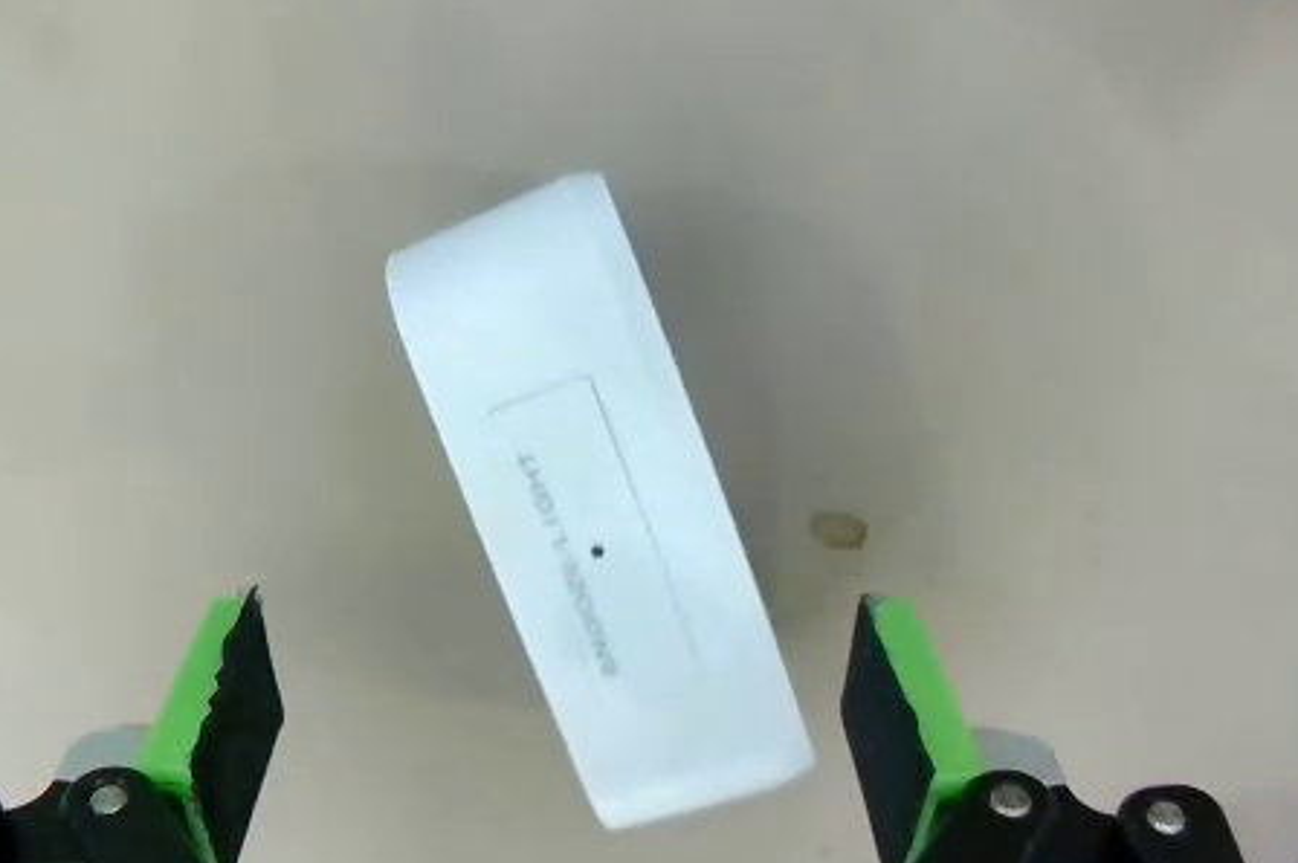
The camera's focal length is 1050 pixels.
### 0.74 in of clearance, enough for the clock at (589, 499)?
No.

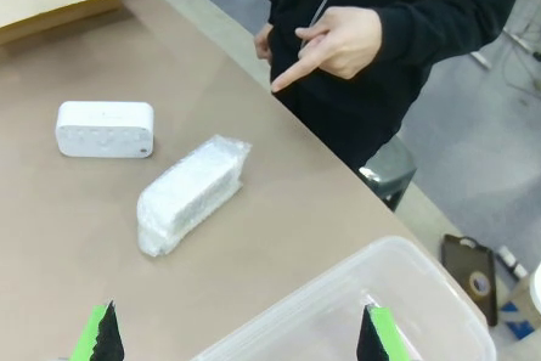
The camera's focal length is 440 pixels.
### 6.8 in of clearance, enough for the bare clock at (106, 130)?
Yes.

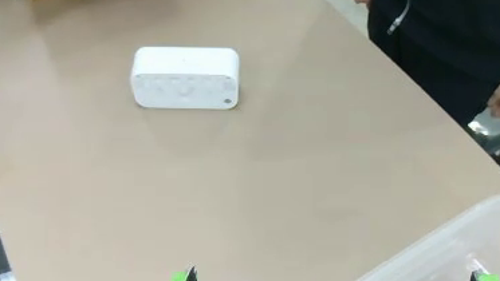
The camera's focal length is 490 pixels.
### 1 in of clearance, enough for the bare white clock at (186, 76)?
No.

